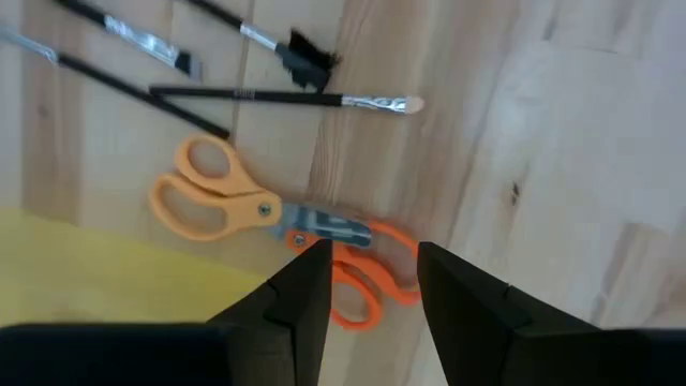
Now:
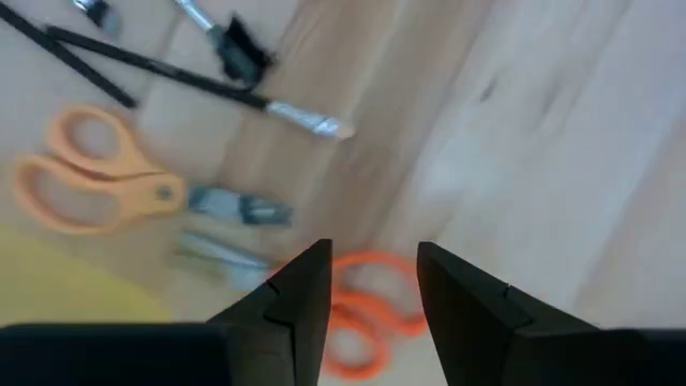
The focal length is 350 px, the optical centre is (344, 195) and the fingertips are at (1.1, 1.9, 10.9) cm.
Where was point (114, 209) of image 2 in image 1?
[232, 222]
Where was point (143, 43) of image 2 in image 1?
[224, 76]
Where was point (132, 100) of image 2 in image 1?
[224, 130]
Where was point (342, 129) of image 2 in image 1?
[410, 106]
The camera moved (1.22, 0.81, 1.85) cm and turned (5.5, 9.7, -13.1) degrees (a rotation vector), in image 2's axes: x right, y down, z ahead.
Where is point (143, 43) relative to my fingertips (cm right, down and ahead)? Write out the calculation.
Same point in image 1: (224, 76)
Lens distortion: small
Without the rotation = (224, 76) rotated by (-5.5, -9.7, 13.1) degrees = (187, 74)
Parallax in x = 187 - 143 = 44 px
Pixels from centre = 187 - 344 = -157 px
Depth = (focal length * move right - pixels from centre * move ahead) / parallax = (350 * 1.22 - (-157) * 1.85) / 44 = (427 - (-290.45)) / 44 = 717.45 / 44 = 16.3 cm
Right of the camera ~ -9.5 cm
Down from the camera ~ -7.2 cm
From the fingertips = (right, down, depth) - fingertips = (-9.5, -7.2, 16.3) - (1.1, 1.9, 10.9) = (-10.6, -9.1, 5.4) cm
Between the fingers? no
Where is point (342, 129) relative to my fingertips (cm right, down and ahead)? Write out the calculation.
Same point in image 1: (410, 106)
Lens distortion: small
Without the rotation = (410, 106) rotated by (-5.5, -9.7, 13.1) degrees = (364, 152)
Parallax in y = 152 - 129 = 23 px
Pixels from centre = 152 - 195 = -43 px
Depth = (focal length * move down - pixels from centre * move ahead) / parallax = (350 * 0.81 - (-43) * 1.85) / 23 = (283.5 - (-79.55)) / 23 = 363.05 / 23 = 15.8 cm
Right of the camera = (x - centre x) * depth / focal length = (342 - 344) * 15.8 / 350 = -0.1 cm
Down from the camera = (y - centre y) * depth / focal length = (129 - 195) * 15.8 / 350 = -3.0 cm
From the fingertips = (right, down, depth) - fingertips = (-0.1, -3.0, 15.8) - (1.1, 1.9, 10.9) = (-1.2, -4.9, 4.9) cm
Between the fingers? no
